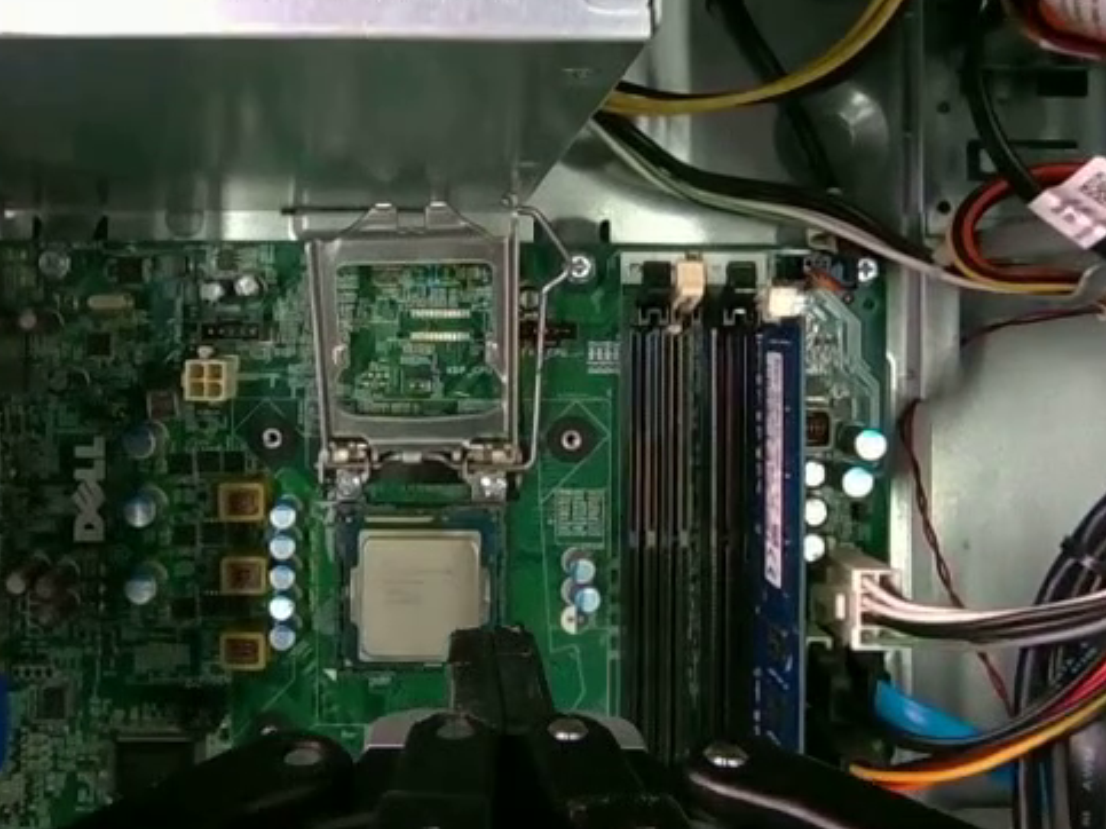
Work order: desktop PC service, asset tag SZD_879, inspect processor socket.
i need the depth for the green motherboard at x=101, y=413
=> approximately 9.0in
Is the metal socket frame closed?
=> No, the metal socket frame is swung open.
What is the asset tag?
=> SZD_879
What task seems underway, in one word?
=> Disassembly
Hey, how wide's the cpu at x=422, y=587?
=> approximately 1.3in
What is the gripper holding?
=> The gripper does not appear to be holding anything.
